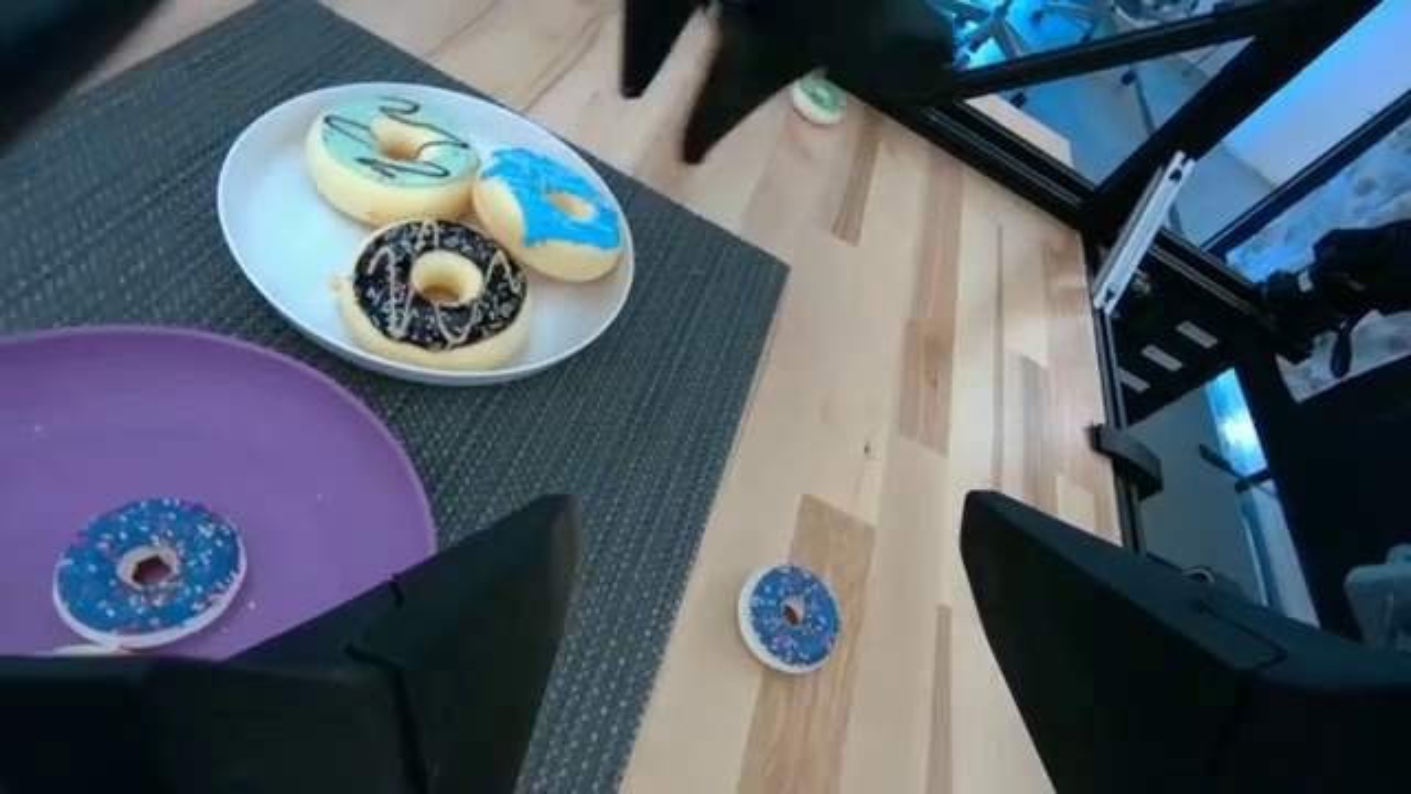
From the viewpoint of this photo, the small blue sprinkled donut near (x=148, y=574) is 233mm away.
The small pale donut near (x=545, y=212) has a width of 78mm.
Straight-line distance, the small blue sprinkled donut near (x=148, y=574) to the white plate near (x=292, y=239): 165mm.
